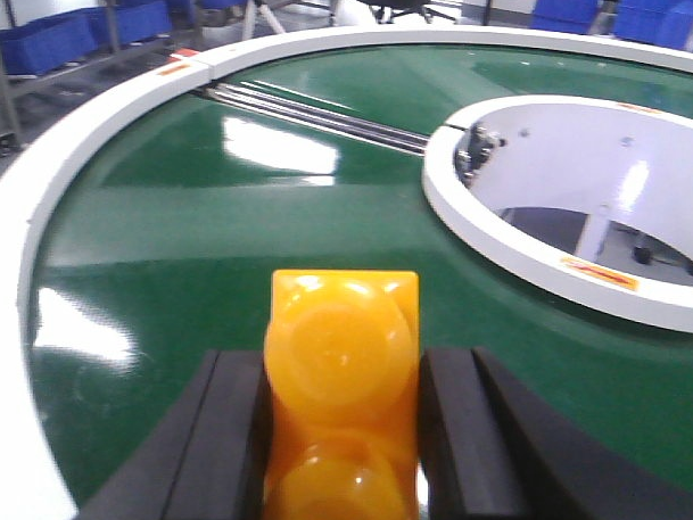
| the yellow block seen at x=343, y=328 distance to camera (m) | 0.11 |
| farther from viewpoint the spot at x=346, y=473 vs the spot at x=285, y=101 | spot at x=285, y=101 |
| estimated 3D distance, the yellow block seen at x=343, y=328 to the spot at x=510, y=230 (m) | 0.60 |
